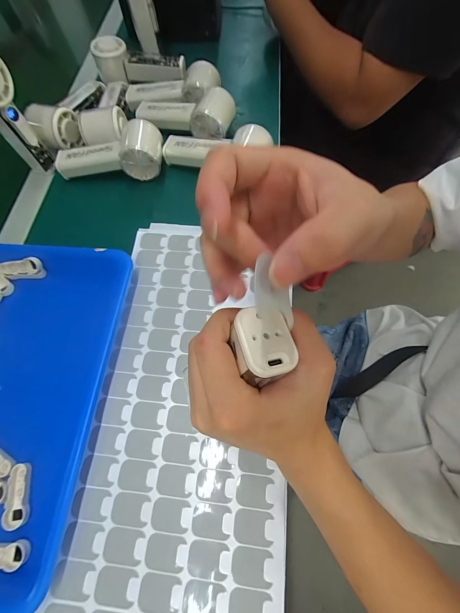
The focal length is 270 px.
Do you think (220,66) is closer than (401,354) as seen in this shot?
No

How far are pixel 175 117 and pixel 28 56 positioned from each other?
3.171 feet

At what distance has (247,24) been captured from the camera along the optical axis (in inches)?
22.46

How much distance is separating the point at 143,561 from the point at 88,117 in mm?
533

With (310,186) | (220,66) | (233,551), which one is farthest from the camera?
(220,66)

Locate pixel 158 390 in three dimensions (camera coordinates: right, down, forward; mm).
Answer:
(-75, 88, 279)

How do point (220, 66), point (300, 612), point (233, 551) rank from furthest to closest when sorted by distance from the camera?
point (300, 612) → point (220, 66) → point (233, 551)

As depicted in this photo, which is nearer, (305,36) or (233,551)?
(233,551)

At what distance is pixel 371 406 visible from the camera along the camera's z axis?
14.43 inches

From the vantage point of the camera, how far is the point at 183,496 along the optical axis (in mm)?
243

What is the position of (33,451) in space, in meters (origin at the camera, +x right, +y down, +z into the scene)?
(-0.195, 0.143, 0.263)

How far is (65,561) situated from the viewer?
0.226 metres

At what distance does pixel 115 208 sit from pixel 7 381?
0.268 m

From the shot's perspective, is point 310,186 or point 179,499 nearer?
point 310,186

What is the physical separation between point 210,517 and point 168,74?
642 mm

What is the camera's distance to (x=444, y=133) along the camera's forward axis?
0.564 meters

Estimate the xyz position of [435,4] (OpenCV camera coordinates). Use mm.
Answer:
(265, -389, 342)

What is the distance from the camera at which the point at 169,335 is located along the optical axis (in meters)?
0.303

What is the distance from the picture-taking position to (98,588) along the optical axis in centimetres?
22.0

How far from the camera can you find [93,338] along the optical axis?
1.041ft

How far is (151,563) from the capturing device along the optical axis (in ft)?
0.740

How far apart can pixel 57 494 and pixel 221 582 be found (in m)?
0.165

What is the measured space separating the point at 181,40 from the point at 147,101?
0.763 ft
